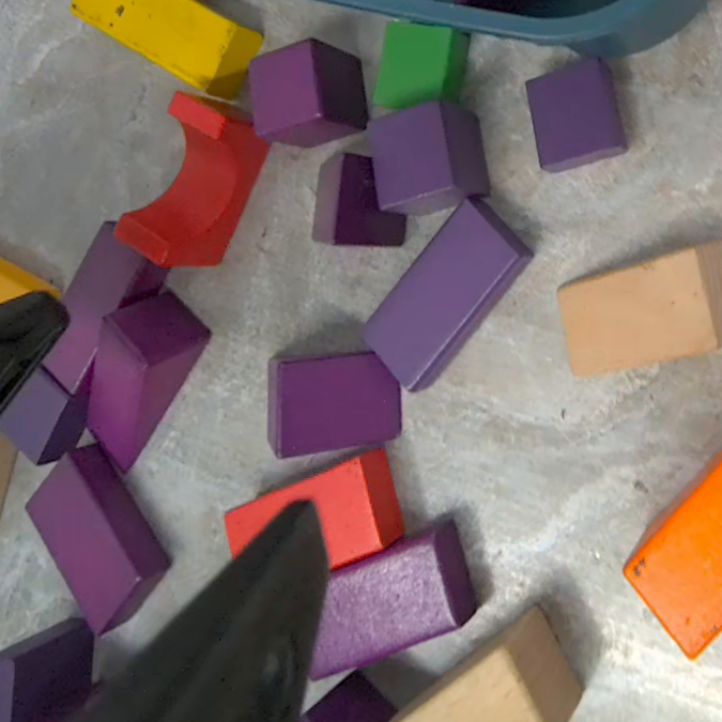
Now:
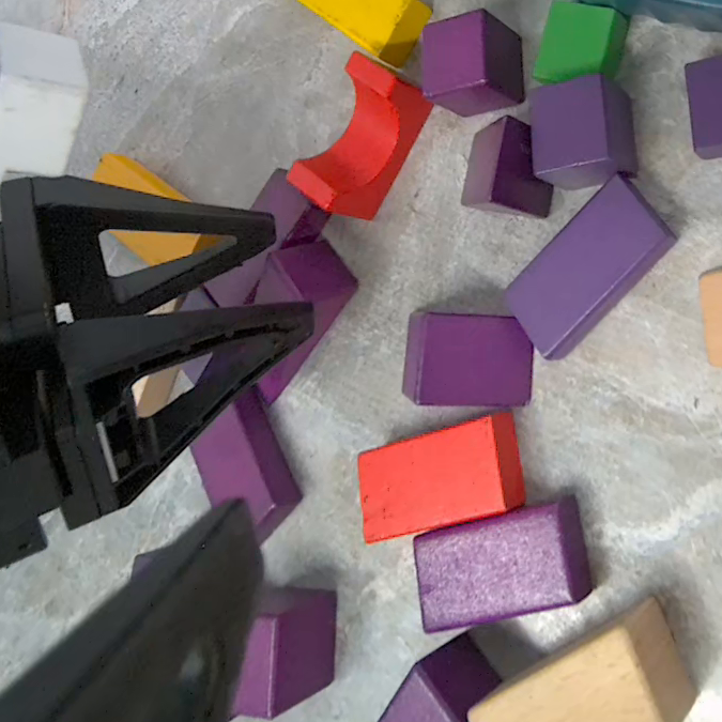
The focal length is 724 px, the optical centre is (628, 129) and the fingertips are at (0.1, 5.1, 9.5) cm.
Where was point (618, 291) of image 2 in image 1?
[478, 314]
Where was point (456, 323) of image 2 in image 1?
[314, 367]
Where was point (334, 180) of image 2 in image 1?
[168, 231]
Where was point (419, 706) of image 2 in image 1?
out of view
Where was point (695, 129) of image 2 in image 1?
[541, 147]
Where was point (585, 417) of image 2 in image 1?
[457, 441]
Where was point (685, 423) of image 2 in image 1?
[554, 434]
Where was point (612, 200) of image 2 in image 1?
[464, 223]
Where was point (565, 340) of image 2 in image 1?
[429, 369]
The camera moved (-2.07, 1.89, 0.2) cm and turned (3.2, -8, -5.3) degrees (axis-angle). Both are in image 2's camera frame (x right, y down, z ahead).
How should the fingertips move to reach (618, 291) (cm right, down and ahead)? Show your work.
Match in image 1: (478, 314)
Lens distortion: small
With the camera's turn undone = (478, 314) rotated by (-3.2, 8, 5.3) degrees = (561, 343)
Disparity in x = 561 − 618 = -57 px
Pixels from centre = 561 − 628 = -67 px
Depth = (focal length × move right − pixels from centre × move ahead) ÷ disparity = (724 × (-2.07) − (-67) × 0.2) ÷ (-57) = (-1498.68 − (-13.4)) ÷ (-57) = -1485.28 ÷ (-57) = 26.1 cm
Right of the camera ≈ -0.3 cm
Down from the camera ≈ 5.5 cm
From the fingertips = (right, down, depth) − fingertips = (-0.3, 5.5, 26.1) − (0.1, 5.1, 9.5) = (-0.4, 0.4, 16.6) cm
Between the fingers? no
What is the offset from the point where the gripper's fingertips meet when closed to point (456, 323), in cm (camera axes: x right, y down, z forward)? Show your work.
Match in image 1: (314, 367)
Lens distortion: small
With the camera's turn undone = (314, 367) rotated by (-3.2, 8, 5.3) degrees = (402, 374)
Disparity in x = 402 − 456 = -54 px
Pixels from centre = 402 − 628 = -226 px
Depth = (focal length × move right − pixels from centre × move ahead) ÷ disparity = (724 × (-2.07) − (-226) × 0.2) ÷ (-54) = (-1498.68 − (-45.2)) ÷ (-54) = -1453.48 ÷ (-54) = 26.9 cm
Right of the camera ≈ -6.4 cm
Down from the camera ≈ 6.7 cm
From the fingertips = (right, down, depth) − fingertips = (-6.4, 6.7, 26.9) − (0.1, 5.1, 9.5) = (-6.5, 1.6, 17.4) cm
Between the fingers? no
